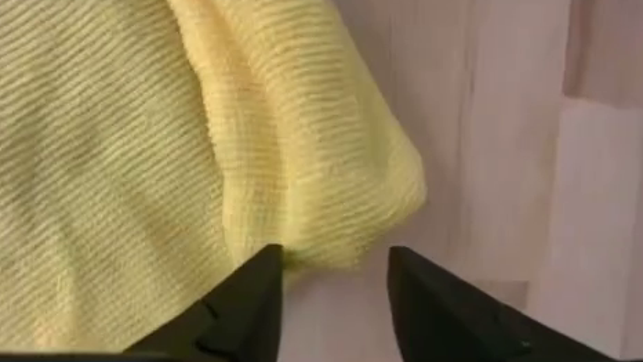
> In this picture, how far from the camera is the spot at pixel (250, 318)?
6.8 centimetres
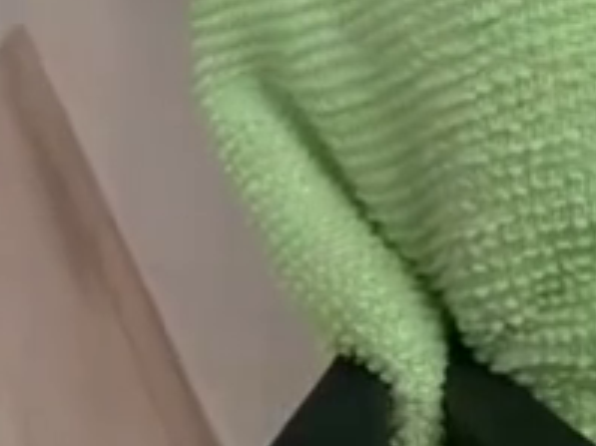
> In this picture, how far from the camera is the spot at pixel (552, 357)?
9.3 centimetres
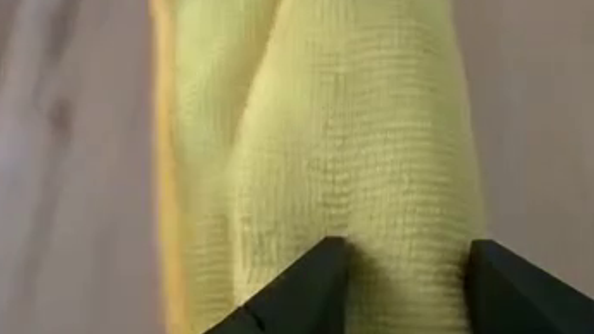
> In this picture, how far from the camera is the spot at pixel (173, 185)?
12.6 centimetres
